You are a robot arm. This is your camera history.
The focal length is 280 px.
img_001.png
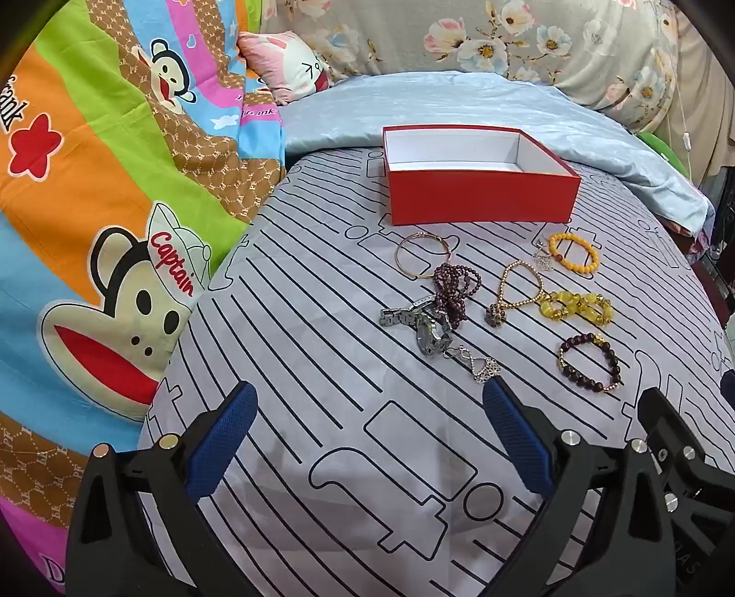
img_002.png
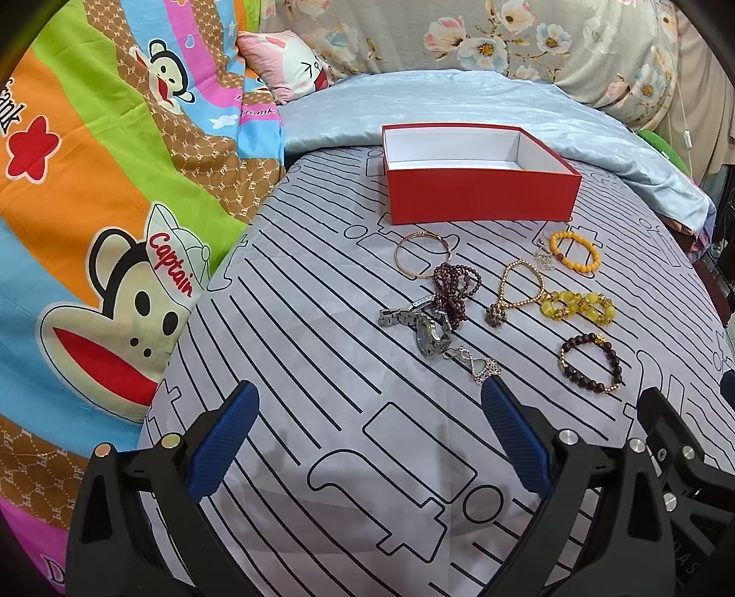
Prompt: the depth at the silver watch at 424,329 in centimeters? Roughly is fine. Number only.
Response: 20

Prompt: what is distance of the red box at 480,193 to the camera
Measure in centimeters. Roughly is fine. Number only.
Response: 26

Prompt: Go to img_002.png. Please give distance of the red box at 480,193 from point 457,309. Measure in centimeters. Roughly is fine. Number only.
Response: 14

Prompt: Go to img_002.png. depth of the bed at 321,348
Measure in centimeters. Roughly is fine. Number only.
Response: 21

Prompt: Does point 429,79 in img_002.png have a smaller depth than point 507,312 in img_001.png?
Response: No.

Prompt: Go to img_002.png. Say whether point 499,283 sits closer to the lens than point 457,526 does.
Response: No.

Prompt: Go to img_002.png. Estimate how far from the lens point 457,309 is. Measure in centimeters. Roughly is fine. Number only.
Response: 21

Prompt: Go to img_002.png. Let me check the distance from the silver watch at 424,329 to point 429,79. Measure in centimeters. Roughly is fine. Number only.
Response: 109

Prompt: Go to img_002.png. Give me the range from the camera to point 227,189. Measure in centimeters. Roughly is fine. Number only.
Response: 42

